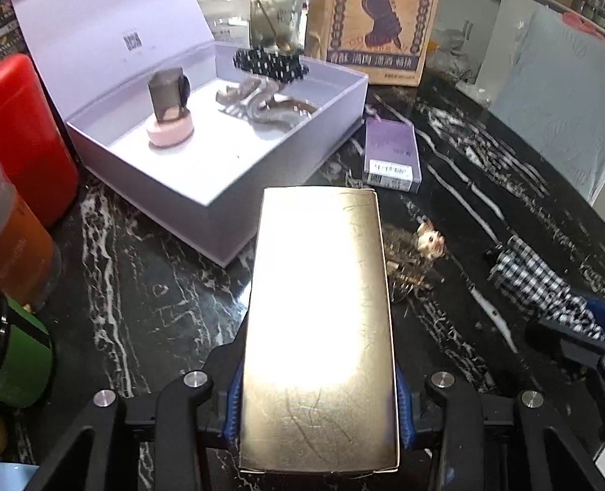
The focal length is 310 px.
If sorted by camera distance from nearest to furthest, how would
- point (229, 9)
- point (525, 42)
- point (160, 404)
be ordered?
point (160, 404) < point (229, 9) < point (525, 42)

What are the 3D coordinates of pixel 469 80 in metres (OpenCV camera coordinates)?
(1.047, -1.044, 1.577)

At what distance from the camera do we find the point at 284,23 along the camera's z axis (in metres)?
0.43

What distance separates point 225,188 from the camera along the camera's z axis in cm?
17.3

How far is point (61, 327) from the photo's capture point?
0.17 meters

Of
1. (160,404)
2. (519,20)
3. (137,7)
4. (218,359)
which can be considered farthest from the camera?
(519,20)

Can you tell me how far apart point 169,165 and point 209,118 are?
8.4cm

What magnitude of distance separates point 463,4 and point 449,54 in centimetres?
51.3

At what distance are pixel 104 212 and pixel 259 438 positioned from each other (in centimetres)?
24.6

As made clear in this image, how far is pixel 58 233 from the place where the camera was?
0.22m

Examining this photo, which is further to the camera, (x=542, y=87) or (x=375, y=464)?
(x=542, y=87)

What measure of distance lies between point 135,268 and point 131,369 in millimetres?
76

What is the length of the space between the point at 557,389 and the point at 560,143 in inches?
30.90

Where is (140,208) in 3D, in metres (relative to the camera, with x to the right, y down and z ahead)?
(-0.134, -0.030, 0.234)

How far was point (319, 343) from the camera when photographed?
0.287 ft

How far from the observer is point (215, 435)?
0.07m

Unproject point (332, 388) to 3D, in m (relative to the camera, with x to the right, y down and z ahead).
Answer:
(0.008, 0.040, 0.080)

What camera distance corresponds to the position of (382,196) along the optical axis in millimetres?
255

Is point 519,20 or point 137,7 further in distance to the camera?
point 519,20

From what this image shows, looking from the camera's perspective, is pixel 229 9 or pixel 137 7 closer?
pixel 137 7

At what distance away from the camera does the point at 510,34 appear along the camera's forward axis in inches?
43.28

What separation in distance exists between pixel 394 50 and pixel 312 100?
144mm

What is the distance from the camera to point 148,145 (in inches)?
11.26
